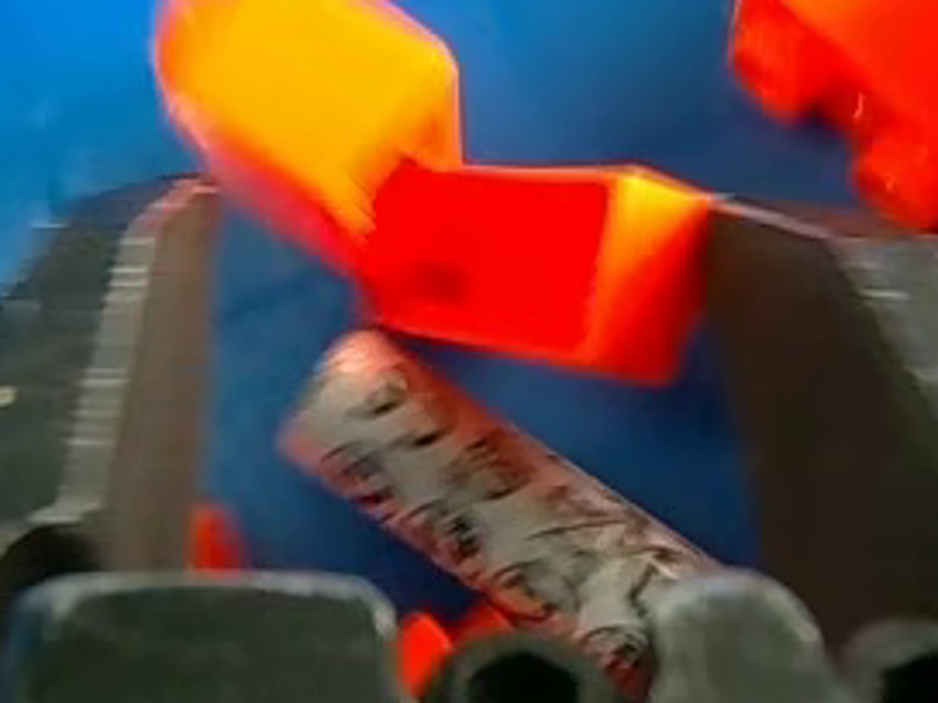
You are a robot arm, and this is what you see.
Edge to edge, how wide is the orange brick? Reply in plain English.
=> The orange brick measures 1.5 cm across.
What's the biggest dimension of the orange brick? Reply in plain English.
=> The physical length of the orange brick comes to roughly 2.8 cm.
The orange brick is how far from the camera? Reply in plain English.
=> The z-distance from the camera to the orange brick is 10.5 cm.
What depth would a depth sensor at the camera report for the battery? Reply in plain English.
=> Measured from the camera, the battery is 11.2 cm away.
